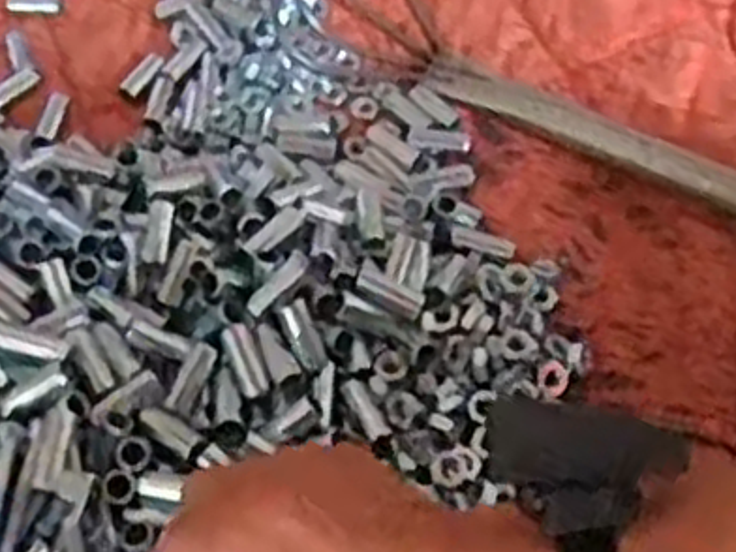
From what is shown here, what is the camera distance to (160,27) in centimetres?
70.7

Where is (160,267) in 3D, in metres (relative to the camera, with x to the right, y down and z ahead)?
(-0.100, -0.005, 0.589)

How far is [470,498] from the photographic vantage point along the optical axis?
53.5 cm

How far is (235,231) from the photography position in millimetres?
596

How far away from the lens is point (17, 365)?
0.543 m

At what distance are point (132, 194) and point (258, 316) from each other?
4.18 inches

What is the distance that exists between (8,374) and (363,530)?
19.3 cm

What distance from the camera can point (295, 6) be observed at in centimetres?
70.1

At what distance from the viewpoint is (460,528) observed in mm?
448

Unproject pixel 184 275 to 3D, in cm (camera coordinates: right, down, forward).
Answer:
(-8.8, -0.2, 58.8)

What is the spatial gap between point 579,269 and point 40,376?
0.875ft

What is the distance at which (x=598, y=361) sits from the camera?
58.1 cm

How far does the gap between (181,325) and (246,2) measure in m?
0.225

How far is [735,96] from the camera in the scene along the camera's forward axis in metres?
0.662

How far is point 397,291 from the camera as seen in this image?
56.8 cm

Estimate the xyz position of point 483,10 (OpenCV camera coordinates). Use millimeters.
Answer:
(70, -161, 711)
